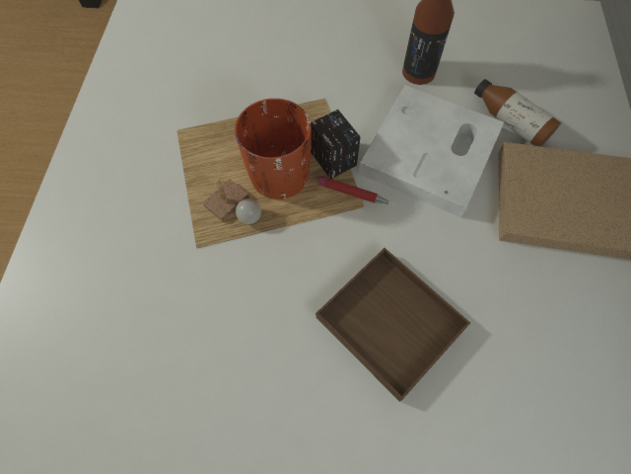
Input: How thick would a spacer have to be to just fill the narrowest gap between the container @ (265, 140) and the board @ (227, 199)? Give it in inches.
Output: ~0.6 inches.
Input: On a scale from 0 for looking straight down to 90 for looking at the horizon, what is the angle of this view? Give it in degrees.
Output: ~25 degrees.
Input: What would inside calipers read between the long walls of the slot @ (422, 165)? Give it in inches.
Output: ~0.5 inches.
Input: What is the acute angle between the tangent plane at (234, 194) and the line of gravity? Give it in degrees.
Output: ~90 degrees.
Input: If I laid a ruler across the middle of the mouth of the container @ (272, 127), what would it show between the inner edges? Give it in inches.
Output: ~4.1 inches.
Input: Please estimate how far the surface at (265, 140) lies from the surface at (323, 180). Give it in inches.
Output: ~4.7 inches.
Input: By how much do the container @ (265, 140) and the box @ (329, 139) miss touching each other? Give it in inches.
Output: ~0.5 inches.
